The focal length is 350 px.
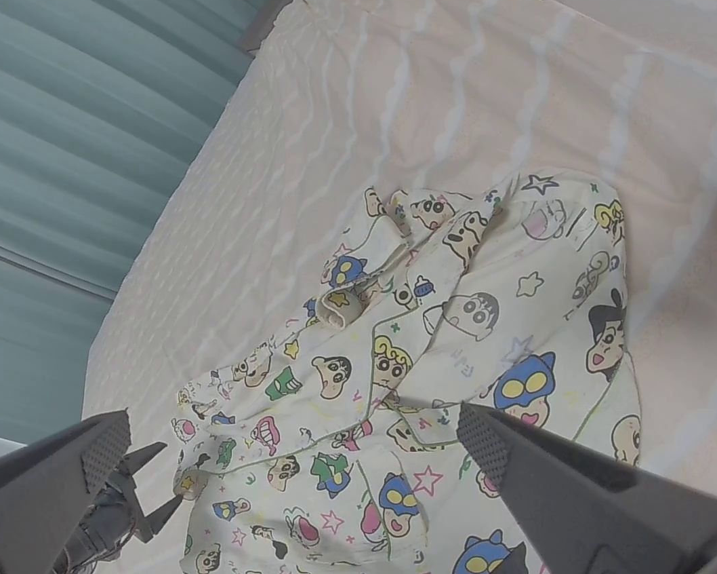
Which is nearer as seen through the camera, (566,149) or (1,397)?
(566,149)

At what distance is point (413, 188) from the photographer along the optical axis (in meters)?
0.359

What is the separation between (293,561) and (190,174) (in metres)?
1.215

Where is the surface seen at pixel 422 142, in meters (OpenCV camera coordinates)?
(0.071, -0.149, 0.352)

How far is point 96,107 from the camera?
105.8 cm

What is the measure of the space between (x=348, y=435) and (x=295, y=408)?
0.252 feet

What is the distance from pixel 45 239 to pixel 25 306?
0.421 metres

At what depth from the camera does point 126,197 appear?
1.335 m

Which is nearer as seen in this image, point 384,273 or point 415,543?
point 415,543

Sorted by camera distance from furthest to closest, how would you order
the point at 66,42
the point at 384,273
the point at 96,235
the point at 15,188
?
the point at 96,235 → the point at 15,188 → the point at 66,42 → the point at 384,273

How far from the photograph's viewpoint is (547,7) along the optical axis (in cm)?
24.4

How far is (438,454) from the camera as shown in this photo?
26.9 centimetres

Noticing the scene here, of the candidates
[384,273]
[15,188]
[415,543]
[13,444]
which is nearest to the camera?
[415,543]

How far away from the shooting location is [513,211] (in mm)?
286

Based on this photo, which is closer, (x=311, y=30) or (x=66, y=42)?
(x=311, y=30)

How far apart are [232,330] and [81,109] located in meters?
1.300

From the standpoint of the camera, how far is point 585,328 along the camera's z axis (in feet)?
0.692

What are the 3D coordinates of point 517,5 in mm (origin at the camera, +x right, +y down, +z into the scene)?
(160, -247, 255)

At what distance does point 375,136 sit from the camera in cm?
40.6

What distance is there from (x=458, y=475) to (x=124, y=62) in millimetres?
1631

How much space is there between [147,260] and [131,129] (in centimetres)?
60.8

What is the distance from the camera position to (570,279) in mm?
244

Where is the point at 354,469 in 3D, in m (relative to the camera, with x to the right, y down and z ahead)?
(0.001, 0.167, 0.311)
